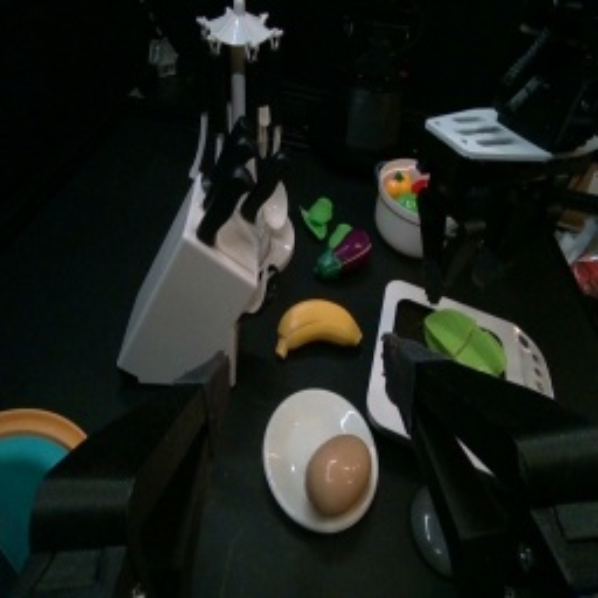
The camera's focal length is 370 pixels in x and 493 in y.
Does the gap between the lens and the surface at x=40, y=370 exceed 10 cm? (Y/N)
Y
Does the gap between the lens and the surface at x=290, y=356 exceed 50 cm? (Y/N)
N
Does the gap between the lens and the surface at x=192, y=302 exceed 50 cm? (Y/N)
N
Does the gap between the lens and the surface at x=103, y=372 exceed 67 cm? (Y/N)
N
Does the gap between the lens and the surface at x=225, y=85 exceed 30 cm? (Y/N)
Y
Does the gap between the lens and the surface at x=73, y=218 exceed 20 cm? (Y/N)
Y
